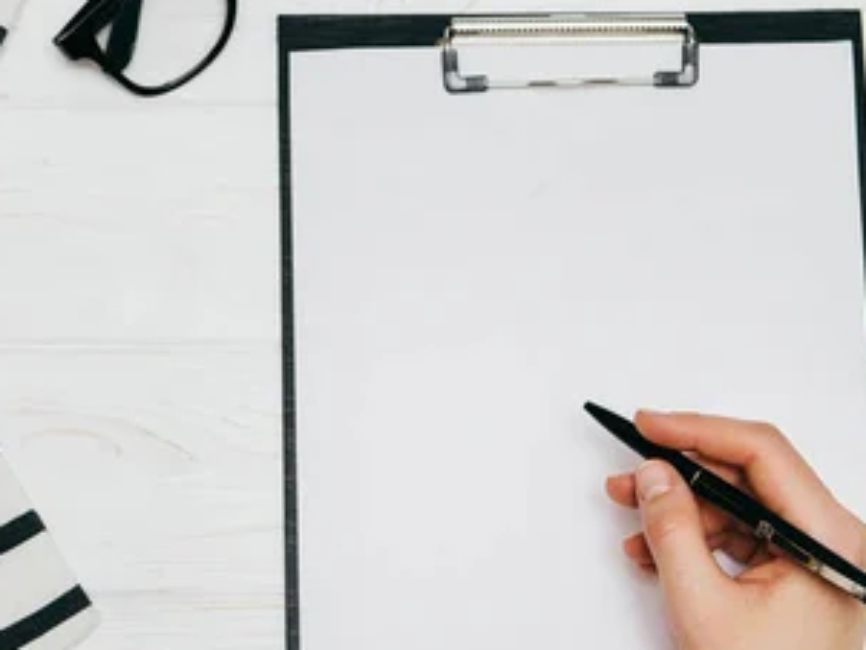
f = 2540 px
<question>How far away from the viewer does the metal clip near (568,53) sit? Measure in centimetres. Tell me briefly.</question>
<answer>The metal clip near (568,53) lies at roughly 97.6 centimetres from the camera.</answer>
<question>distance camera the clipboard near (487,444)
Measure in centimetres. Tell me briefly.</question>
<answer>The z-distance from the camera to the clipboard near (487,444) is 95.3 centimetres.</answer>
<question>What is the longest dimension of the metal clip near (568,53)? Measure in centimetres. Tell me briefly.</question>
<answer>Physically, the metal clip near (568,53) is about 9.8 centimetres in length.</answer>
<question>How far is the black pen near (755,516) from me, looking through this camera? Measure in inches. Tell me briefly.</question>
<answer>In this image, the depth of the black pen near (755,516) is roughly 35.2 inches.</answer>
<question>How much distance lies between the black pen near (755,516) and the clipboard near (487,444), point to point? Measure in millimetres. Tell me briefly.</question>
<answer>distance from the black pen near (755,516) to the clipboard near (487,444) is roughly 111 millimetres</answer>
